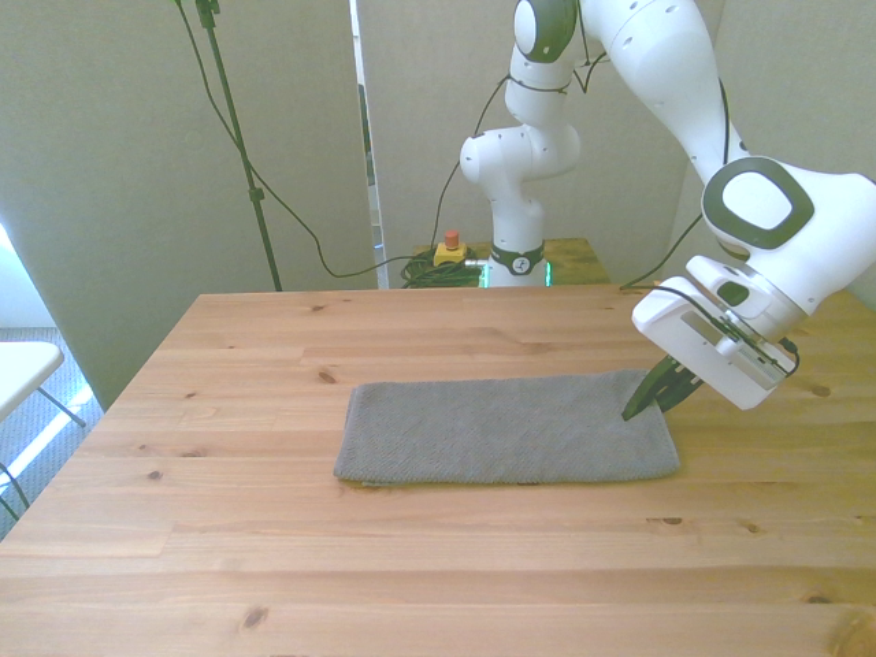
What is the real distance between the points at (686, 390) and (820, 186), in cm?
25.5
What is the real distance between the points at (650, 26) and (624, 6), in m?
0.05
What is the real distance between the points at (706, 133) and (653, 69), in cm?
12.0
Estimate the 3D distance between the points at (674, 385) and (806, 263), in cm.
19.0
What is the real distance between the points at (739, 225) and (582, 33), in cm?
36.8
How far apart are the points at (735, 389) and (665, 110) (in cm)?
36.1
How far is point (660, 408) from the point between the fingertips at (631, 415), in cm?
3.6
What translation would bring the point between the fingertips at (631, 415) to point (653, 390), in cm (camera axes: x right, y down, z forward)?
1.5, -3.4, -3.1
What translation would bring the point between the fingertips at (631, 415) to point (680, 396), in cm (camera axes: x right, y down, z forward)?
4.9, -2.7, -2.7
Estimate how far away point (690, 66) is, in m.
0.63
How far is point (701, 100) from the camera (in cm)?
67.1
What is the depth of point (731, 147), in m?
0.68
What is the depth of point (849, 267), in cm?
52.9
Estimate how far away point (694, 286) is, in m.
0.57
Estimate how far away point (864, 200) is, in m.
0.52
